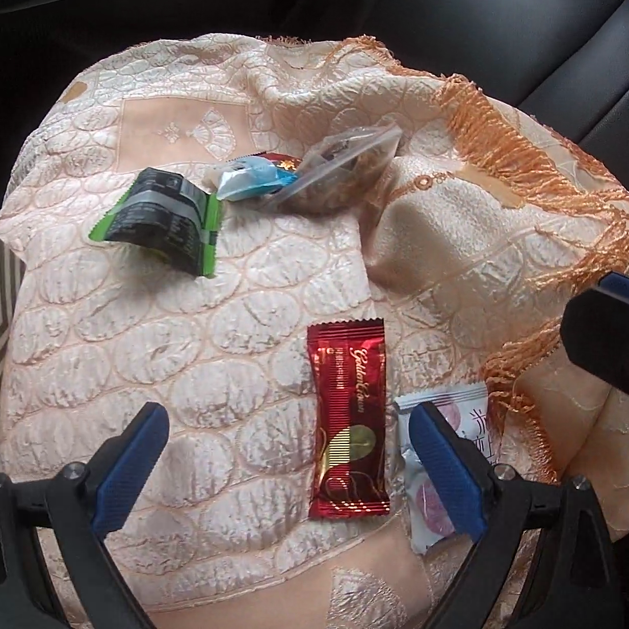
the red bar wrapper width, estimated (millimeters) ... 28
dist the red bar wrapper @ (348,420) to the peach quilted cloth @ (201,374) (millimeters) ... 65
